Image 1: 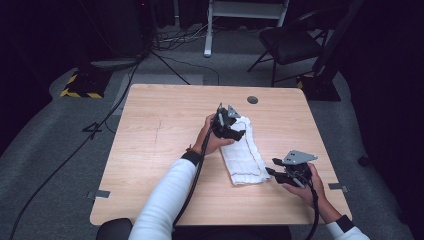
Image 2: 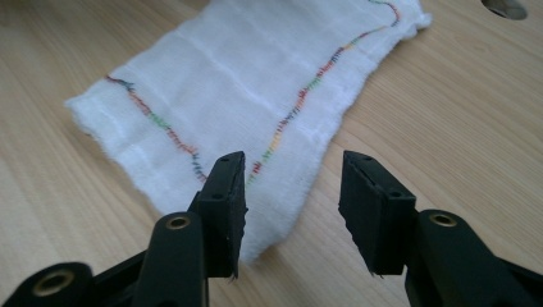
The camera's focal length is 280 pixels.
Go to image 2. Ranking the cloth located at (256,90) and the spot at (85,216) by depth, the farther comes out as the cloth located at (256,90).
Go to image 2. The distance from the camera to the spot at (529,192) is eighteen centimetres.
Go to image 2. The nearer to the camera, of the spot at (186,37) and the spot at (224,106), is the spot at (224,106).
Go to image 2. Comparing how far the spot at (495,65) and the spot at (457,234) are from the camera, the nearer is the spot at (457,234).
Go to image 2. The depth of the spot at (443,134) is nineteen centimetres.
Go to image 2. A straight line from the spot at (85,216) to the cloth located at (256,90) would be thirteen centimetres long.
